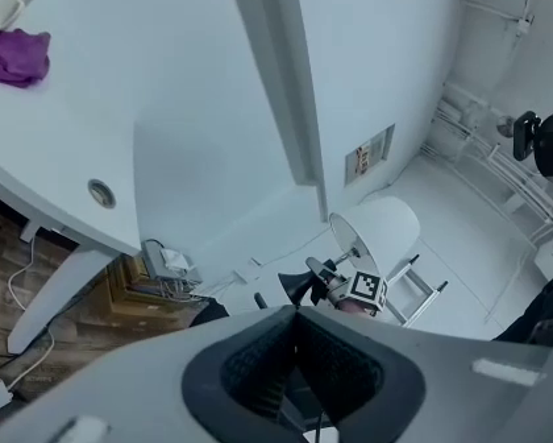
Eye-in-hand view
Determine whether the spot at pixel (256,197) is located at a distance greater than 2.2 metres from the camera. Nope.
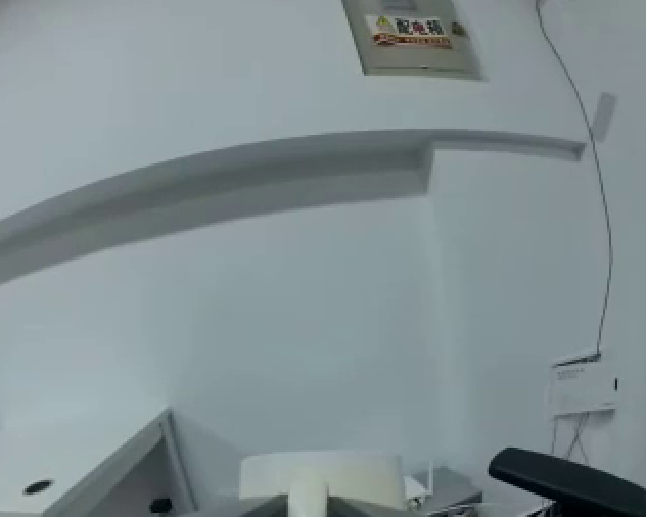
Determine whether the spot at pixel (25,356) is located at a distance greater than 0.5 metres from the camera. Yep.
